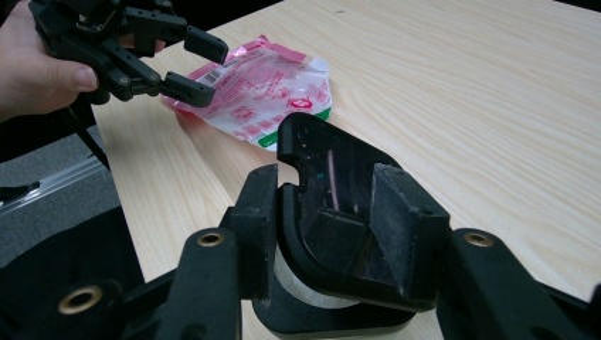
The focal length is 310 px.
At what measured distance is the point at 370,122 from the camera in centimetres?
30.9

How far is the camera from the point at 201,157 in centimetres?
30.4

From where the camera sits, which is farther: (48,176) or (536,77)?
(48,176)

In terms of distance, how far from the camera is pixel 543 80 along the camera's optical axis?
31.7 cm

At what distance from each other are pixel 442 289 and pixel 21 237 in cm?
138.1

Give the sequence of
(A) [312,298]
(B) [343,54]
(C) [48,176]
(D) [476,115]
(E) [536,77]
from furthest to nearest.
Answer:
(C) [48,176] > (B) [343,54] > (E) [536,77] > (D) [476,115] > (A) [312,298]

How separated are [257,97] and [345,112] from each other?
3.66 inches

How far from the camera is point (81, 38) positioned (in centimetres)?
24.0

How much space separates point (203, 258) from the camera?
0.063m

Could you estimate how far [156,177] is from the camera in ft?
0.969

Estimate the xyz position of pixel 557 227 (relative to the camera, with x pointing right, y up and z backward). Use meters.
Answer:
(0.186, -0.041, -0.219)

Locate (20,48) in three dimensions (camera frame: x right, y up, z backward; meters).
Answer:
(-0.213, 0.093, -0.234)

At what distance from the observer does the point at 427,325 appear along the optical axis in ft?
0.624

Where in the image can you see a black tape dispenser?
(340, 213)

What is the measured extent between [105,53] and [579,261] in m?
0.378

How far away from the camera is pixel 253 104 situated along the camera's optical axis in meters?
0.308

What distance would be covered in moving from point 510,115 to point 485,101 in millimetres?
28
